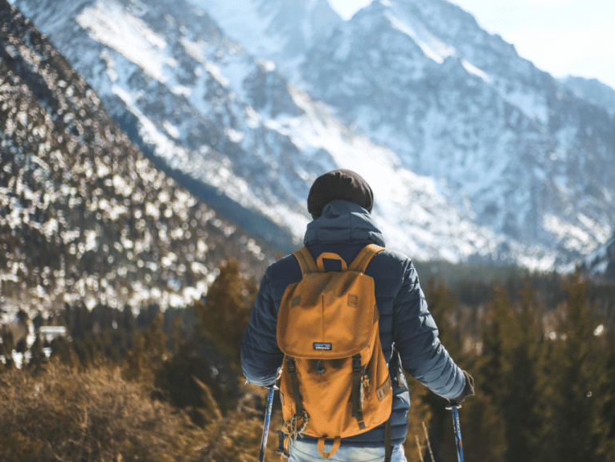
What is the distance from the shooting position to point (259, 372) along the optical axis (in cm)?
329

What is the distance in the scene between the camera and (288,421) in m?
2.96

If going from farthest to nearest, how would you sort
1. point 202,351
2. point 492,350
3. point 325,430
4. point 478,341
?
point 478,341 → point 202,351 → point 492,350 → point 325,430

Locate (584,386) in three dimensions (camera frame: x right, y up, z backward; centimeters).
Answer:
(1076, -607, -1907)

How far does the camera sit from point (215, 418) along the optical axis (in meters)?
7.95

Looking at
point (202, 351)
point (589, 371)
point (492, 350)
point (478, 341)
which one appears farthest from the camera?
point (478, 341)

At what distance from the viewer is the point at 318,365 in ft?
9.05

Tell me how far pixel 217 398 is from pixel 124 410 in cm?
2014

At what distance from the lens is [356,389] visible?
8.92 feet

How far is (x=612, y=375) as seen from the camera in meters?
20.2

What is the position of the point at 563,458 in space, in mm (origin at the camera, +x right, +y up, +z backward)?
(9992, -8888, -19197)

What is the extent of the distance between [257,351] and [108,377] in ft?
21.3

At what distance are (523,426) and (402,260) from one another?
23886 mm

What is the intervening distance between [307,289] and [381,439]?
1.01 m

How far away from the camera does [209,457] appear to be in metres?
6.83

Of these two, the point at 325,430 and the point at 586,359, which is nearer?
the point at 325,430

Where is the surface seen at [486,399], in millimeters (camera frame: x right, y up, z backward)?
(7383, -6942, -20413)

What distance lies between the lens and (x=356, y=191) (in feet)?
10.2

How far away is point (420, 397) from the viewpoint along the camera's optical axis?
60.8ft

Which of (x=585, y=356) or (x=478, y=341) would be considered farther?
(x=478, y=341)

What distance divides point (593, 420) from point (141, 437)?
1795cm

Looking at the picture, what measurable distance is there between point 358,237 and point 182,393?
29.9 m

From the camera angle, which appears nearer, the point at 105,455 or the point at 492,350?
the point at 105,455
